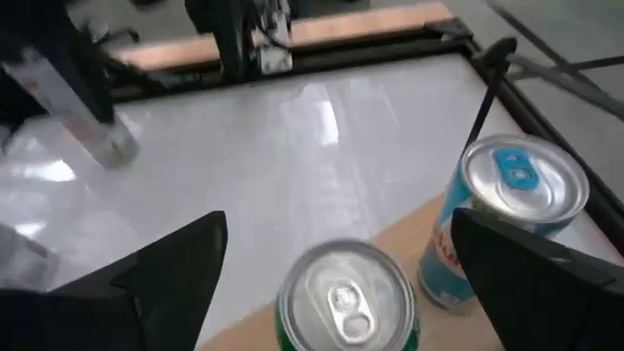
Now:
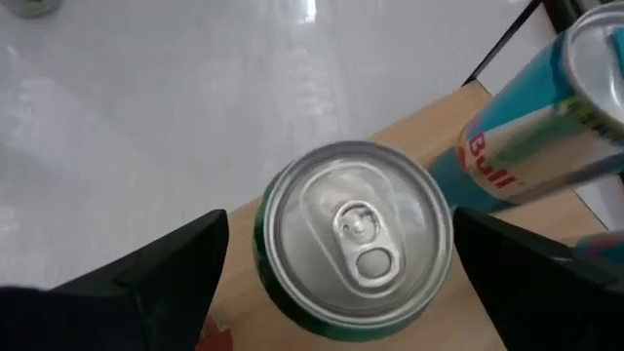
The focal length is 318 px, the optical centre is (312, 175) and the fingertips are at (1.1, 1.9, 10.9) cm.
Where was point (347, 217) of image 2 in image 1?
[337, 293]
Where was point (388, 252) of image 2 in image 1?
[367, 317]
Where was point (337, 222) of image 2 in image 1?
[330, 296]
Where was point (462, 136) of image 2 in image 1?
[433, 231]
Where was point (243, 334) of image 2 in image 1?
out of view
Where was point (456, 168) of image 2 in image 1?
[434, 258]
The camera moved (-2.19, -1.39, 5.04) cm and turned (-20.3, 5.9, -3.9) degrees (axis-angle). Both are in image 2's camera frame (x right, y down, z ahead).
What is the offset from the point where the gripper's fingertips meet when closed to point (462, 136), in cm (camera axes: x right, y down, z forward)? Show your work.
Match in image 1: (433, 231)
Lens distortion: small
Without the rotation = (433, 231) rotated by (20.3, -5.9, 3.9) degrees = (396, 124)
Disparity in x = 396 - 462 = -66 px
Pixels from centre = 396 - 312 = 84 px
Depth = (focal length * move right - pixels from centre * move ahead) / disparity = (318 * (-2.19) - 84 * 5.04) / (-66) = (-696.42 - 423.36) / (-66) = -1119.78 / (-66) = 17.0 cm
Right of the camera = (x - centre x) * depth / focal length = (462 - 312) * 17.0 / 318 = 8.0 cm
Down from the camera = (y - centre y) * depth / focal length = (136 - 175) * 17.0 / 318 = -2.1 cm
From the fingertips = (right, down, depth) - fingertips = (8.0, -2.1, 17.0) - (1.1, 1.9, 10.9) = (6.9, -4.0, 6.1) cm
Is that point where the fingertips would close? no
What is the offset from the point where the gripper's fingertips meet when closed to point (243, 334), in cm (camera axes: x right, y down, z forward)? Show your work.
Match in image 1: out of view, so can't triangulate
Estimated depth ≈ 19.1 cm
Right of the camera ≈ -4.2 cm
Down from the camera ≈ 9.7 cm
From the fingertips = (right, down, depth) - fingertips = (-4.2, 9.7, 19.1) - (1.1, 1.9, 10.9) = (-5.3, 7.8, 8.2) cm
Is that point where the fingertips would close? no
